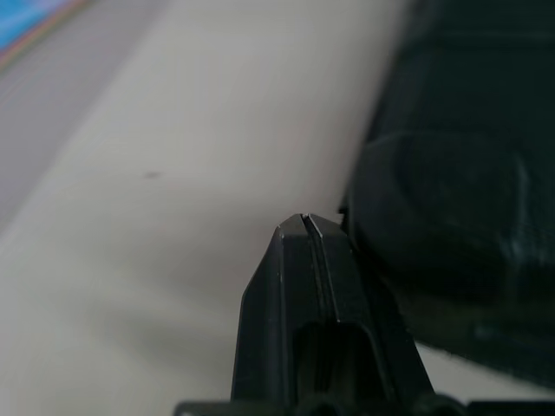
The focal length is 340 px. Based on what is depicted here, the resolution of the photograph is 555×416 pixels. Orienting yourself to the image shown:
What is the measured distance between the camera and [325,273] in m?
0.066

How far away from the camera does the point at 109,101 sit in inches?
7.29

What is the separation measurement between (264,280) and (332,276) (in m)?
0.013

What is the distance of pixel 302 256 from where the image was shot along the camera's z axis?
6.9cm

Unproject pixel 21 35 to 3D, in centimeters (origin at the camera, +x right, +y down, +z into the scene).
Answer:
(-18.4, -12.4, 24.3)

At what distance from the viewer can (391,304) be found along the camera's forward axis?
2.53 inches

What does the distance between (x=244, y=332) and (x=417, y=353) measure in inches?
1.20

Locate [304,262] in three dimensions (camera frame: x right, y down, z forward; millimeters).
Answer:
(5, 11, 68)

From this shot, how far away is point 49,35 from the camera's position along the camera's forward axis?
23.7 cm

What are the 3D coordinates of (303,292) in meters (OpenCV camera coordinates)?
(0.005, 0.015, 0.062)

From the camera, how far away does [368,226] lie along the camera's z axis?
0.074 metres

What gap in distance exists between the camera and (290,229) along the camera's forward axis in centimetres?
7.8

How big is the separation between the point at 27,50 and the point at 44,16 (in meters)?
0.036

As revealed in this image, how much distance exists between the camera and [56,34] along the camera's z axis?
0.775 feet

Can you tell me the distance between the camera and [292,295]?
0.201 feet
